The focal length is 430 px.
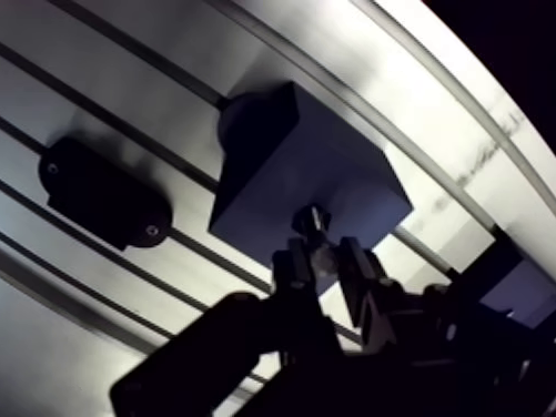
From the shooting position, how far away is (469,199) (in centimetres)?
29.1

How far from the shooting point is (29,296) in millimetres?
317

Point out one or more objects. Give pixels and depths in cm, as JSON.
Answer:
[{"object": "dark blue block", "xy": [268, 155], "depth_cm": 19.5}]

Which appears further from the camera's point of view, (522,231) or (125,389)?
(522,231)

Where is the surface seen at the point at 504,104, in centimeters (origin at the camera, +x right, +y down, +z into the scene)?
(15.0, -6.8, 24.6)

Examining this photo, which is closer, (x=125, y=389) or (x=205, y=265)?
(x=125, y=389)

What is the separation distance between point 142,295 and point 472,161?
27.1 centimetres

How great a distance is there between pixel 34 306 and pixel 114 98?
0.208m

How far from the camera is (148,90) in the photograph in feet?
0.799

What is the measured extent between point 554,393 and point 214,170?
0.749 feet

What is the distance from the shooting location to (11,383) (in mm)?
399

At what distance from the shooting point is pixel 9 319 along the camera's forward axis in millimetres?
337

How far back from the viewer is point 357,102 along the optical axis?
25.4cm

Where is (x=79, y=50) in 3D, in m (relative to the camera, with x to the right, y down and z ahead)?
(-0.120, -0.098, 0.227)

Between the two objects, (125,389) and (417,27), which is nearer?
(125,389)

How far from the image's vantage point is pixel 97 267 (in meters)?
0.316

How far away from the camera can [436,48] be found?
0.230 m

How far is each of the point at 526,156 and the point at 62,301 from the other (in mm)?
389
